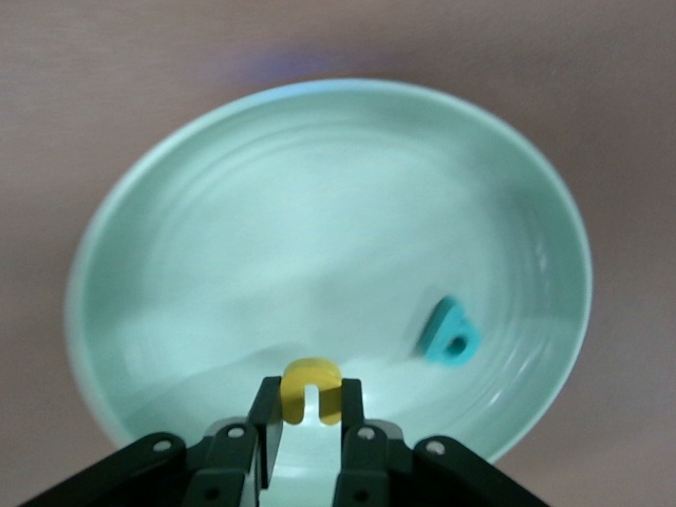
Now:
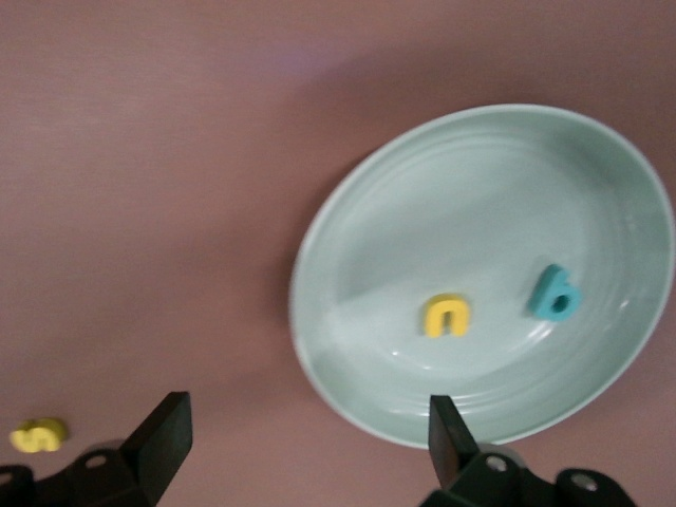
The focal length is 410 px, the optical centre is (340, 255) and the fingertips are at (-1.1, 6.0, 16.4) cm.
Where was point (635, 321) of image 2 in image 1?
[549, 365]
